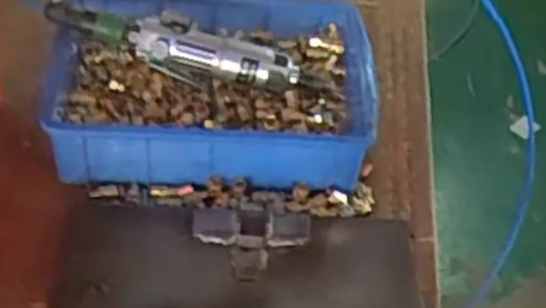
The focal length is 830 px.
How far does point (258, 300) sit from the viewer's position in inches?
26.65

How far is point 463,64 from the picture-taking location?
81.44 inches

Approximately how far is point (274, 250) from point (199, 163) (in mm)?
104

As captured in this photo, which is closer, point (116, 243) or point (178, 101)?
point (116, 243)

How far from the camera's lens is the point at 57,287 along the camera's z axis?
0.69m

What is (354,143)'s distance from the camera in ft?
2.37

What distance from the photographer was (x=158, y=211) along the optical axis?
2.417 ft

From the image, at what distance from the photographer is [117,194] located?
0.75 metres

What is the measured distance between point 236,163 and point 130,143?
0.10m

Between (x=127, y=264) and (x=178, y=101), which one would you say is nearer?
(x=127, y=264)

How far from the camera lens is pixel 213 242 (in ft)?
2.33

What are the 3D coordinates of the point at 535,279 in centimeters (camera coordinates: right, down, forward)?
(54.1, 25.8, 171.9)

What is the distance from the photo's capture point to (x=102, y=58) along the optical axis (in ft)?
2.66

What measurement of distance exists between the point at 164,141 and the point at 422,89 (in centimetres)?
31.7

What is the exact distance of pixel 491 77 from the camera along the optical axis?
209.9cm

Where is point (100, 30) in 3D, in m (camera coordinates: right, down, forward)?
(-0.162, -0.116, 0.779)

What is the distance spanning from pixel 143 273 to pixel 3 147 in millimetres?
225

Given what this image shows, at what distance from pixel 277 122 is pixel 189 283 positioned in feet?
0.62

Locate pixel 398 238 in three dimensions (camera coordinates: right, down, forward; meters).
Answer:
(0.112, 0.075, 0.744)

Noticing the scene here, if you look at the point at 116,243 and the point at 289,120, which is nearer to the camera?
the point at 116,243

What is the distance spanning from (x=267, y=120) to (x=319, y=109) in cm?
5.2
